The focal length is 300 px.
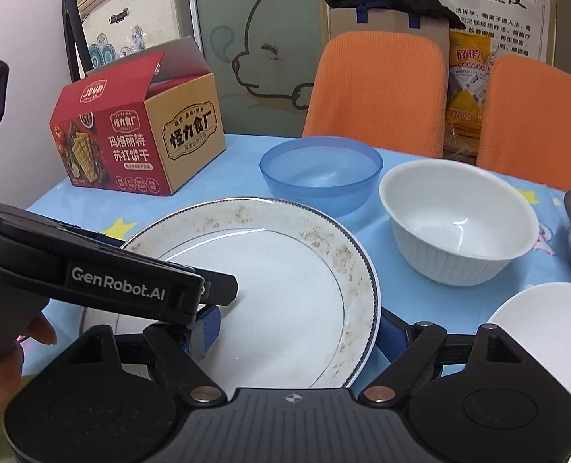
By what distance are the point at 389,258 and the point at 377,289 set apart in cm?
7.8

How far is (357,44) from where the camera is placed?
624 millimetres

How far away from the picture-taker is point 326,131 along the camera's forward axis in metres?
0.743

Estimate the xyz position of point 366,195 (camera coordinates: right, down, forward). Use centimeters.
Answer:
(5.9, -2.7, 21.2)

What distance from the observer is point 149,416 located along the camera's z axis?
0.045 m

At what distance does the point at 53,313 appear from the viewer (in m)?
0.176

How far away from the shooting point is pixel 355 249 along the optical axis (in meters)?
0.151

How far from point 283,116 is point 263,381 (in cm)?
141.3

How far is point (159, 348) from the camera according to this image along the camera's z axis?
7.4cm

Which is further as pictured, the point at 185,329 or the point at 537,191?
the point at 537,191

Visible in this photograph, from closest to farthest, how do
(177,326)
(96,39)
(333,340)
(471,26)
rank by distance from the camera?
(177,326) → (333,340) → (471,26) → (96,39)

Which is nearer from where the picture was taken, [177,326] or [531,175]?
[177,326]

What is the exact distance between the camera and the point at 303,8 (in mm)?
997

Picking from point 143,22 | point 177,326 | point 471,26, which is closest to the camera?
point 177,326

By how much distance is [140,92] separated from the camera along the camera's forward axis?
0.759 ft

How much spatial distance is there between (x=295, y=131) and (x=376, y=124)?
79.6cm

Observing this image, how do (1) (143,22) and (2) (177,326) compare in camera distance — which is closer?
(2) (177,326)

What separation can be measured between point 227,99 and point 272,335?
1.536 metres

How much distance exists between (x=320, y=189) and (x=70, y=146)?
0.346 m

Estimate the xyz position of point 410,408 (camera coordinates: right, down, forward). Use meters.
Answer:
(0.025, 0.036, 0.048)

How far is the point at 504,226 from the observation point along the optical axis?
170 millimetres

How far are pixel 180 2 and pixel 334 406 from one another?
1792mm

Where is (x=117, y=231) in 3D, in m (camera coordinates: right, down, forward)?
(-0.163, -0.001, 0.256)
